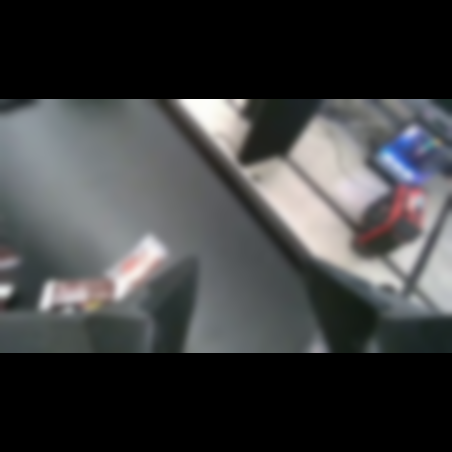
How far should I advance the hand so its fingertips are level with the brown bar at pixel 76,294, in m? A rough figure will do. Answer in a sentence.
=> Counting only the direction the gripper points, the brown bar at pixel 76,294 is ahead of the jaw tips by 0.10 m.
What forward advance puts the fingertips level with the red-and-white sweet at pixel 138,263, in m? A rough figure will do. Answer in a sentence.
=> The axial distance from the jaws to the red-and-white sweet at pixel 138,263 is 0.15 m.
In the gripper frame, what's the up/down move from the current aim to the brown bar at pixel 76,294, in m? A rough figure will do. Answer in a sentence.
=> Measured in the wrist cam image, the brown bar at pixel 76,294's vertical distance from the end effector's aim line is 0.10 m down.
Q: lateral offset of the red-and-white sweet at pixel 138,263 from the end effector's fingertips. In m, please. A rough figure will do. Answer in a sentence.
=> To be in line with the red-and-white sweet at pixel 138,263, the fingertips should slide 0.12 m left.
